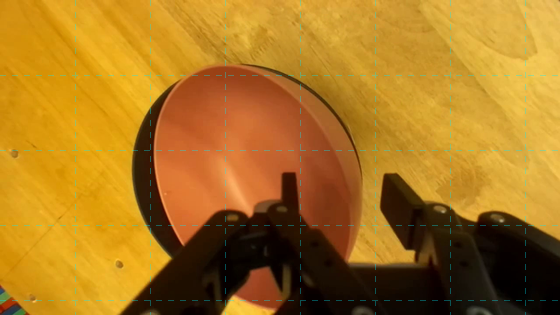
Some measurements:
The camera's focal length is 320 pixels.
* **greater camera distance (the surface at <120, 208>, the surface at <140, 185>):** The surface at <120, 208>
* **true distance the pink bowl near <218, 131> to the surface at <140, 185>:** 8 cm
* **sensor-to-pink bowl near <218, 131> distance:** 28 cm
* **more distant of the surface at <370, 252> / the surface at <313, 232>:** The surface at <370, 252>
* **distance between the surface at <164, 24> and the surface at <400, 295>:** 28 cm
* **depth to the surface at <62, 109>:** 32 cm
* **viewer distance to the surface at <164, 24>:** 28 cm
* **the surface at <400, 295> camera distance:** 8 cm
